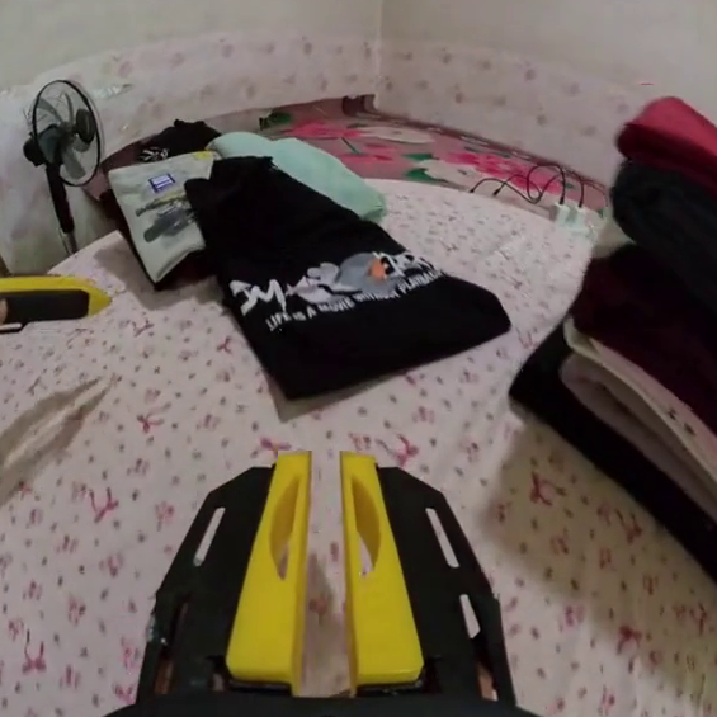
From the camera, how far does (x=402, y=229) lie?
1.650ft

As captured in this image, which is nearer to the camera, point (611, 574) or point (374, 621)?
point (374, 621)

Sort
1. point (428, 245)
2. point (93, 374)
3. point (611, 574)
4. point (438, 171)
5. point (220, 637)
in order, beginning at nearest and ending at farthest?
1. point (220, 637)
2. point (611, 574)
3. point (93, 374)
4. point (428, 245)
5. point (438, 171)

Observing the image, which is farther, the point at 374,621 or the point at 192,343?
the point at 192,343

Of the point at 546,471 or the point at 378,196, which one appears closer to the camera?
the point at 546,471

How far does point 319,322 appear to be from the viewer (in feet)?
0.98

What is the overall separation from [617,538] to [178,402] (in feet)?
1.15

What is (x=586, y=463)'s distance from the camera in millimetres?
239

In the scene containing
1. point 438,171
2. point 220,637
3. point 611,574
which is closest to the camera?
point 220,637

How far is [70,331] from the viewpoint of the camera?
0.33 m

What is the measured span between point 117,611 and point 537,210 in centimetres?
101.8

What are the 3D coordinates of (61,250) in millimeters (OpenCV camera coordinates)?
(-1142, -520, 1115)

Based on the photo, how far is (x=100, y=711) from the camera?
92 millimetres

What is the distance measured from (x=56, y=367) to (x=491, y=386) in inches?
16.47

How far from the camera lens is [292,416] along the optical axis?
25.2 cm

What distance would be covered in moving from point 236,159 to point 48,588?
408mm

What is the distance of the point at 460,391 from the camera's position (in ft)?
0.92

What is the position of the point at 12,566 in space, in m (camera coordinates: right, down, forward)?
(-0.247, 0.127, 0.142)

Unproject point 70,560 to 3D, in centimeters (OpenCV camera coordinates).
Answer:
(-19.0, 11.9, 15.6)

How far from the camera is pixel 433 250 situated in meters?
0.46

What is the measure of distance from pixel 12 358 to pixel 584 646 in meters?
0.60

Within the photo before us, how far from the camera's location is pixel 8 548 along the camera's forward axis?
15.1cm

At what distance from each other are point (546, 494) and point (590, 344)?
0.10 m
